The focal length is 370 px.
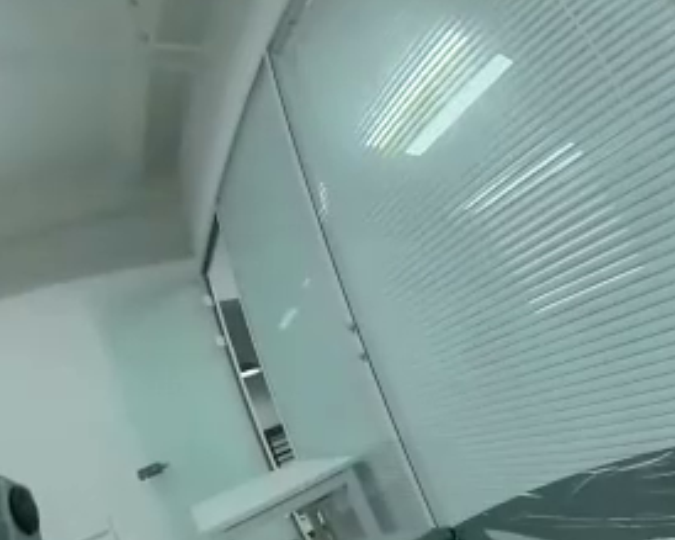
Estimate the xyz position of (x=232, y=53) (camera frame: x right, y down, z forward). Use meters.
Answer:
(-0.550, -1.057, 1.842)

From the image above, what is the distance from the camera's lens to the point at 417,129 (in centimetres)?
82.4

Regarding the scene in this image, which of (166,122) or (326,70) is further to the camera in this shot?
(166,122)

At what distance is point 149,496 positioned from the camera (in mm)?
2210

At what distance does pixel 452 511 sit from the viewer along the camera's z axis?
2.744 feet

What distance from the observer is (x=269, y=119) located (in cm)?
152.3

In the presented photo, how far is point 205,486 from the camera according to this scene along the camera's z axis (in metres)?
2.325

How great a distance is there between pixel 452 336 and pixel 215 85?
6.573ft

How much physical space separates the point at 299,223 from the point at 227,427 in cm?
185.4

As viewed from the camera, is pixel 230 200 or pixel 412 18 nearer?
pixel 412 18

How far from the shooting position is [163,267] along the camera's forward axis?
3029 millimetres

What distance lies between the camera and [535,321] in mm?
596

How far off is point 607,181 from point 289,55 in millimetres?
1247

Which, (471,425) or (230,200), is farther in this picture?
(230,200)

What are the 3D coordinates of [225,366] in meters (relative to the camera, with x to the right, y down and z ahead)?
(-0.849, 0.679, 2.790)

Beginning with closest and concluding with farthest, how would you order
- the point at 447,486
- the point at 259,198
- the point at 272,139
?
the point at 447,486
the point at 272,139
the point at 259,198

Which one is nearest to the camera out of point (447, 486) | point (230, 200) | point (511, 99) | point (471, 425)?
point (511, 99)

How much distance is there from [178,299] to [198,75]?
1.557 meters

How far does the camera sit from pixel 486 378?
70.8cm

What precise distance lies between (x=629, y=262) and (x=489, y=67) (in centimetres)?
44.5

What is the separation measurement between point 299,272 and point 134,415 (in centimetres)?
189.6

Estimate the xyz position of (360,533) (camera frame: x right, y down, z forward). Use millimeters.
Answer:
(30, 939, 1151)

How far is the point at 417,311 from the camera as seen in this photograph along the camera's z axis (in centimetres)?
88.3
